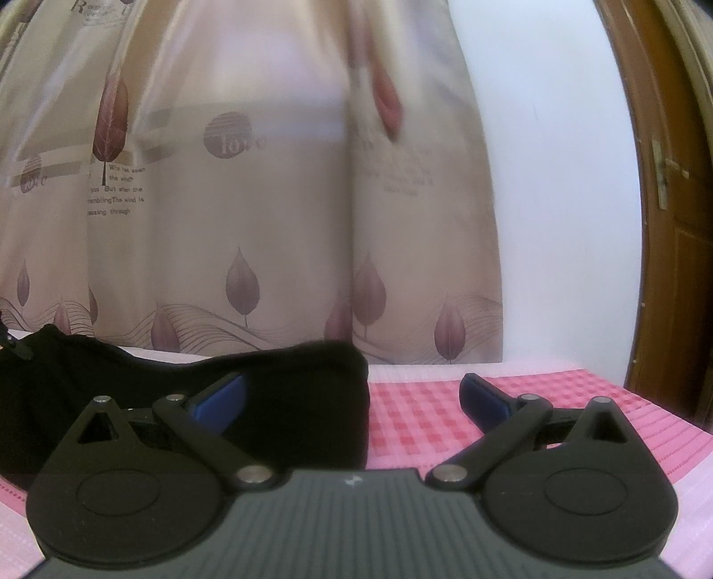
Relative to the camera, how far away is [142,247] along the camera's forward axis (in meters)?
0.43

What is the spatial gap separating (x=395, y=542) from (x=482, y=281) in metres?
0.49

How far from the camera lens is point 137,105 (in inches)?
14.57

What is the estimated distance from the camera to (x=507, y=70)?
44.0cm

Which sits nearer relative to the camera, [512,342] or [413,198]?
[413,198]

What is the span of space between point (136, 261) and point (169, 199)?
10.8 cm

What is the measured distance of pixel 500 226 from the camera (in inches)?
18.85

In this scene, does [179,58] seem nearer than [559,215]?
Yes

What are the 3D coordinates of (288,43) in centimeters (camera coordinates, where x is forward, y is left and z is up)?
(40.4, 10.8, 40.7)

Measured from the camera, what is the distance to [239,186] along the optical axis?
1.435ft

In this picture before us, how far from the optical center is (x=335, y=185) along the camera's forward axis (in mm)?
451

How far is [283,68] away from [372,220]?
28.8 centimetres

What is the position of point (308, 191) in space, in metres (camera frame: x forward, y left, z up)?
(0.449, 0.068, 0.153)

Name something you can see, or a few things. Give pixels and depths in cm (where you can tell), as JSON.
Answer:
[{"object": "brown wooden door", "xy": [669, 223]}, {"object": "white wall", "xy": [535, 178], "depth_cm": 47.6}, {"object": "beige curtain", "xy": [268, 223], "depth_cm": 45.1}]

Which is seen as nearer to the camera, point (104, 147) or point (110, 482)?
point (110, 482)

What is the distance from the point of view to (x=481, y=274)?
0.48 m

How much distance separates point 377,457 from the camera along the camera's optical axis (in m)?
0.24

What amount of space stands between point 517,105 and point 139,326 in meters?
0.73
